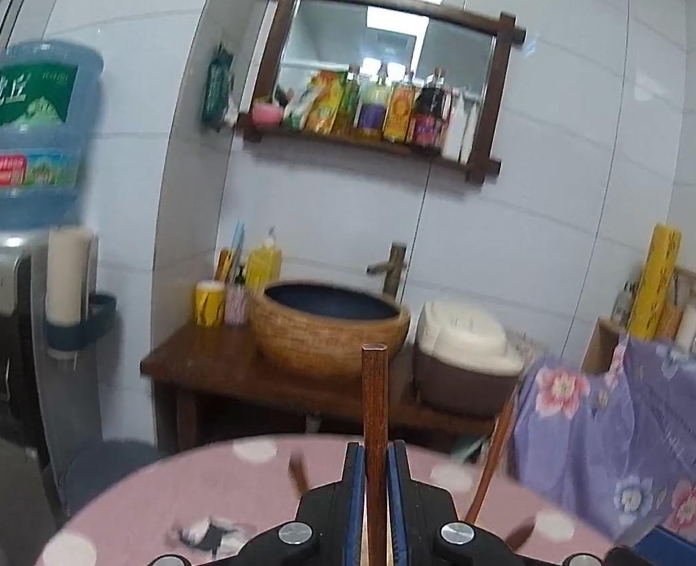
(1) Of the spot at pixel column 304, row 535 and the spot at pixel column 571, row 81, is the latter farther from the camera?
[A] No [B] Yes
Solution: [B] Yes
(2) Of the spot at pixel column 328, row 200 and the spot at pixel column 194, row 71, is the latter farther from the camera?
[A] Yes [B] No
Solution: [B] No
(3) Looking at this photo, what's the depth of the spot at pixel column 631, row 202?
[A] 244.9 centimetres [B] 114.9 centimetres
Solution: [B] 114.9 centimetres
